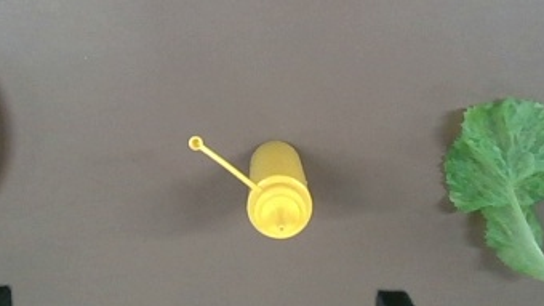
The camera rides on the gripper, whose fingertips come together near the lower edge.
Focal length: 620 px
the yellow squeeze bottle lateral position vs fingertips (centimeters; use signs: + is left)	-4
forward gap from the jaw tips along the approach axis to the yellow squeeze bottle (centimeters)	27
